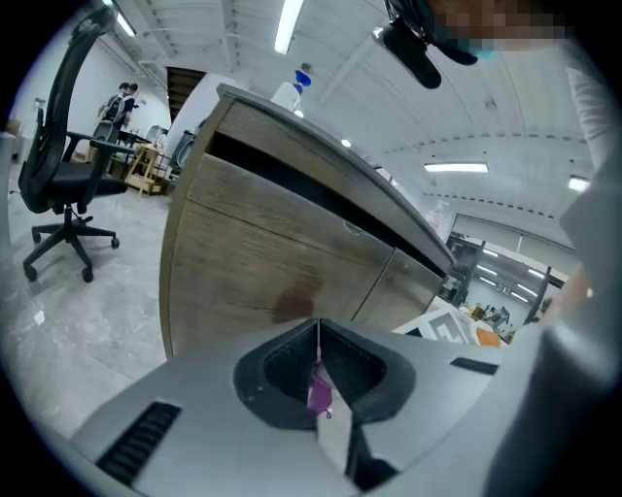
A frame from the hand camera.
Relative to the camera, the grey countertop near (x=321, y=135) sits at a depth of 6.6 inches.
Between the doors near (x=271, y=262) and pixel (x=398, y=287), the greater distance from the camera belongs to pixel (x=398, y=287).
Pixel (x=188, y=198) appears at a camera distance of 5.7 inches.
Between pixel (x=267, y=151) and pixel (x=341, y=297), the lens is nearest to pixel (x=267, y=151).
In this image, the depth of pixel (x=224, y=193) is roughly 6.3 inches.
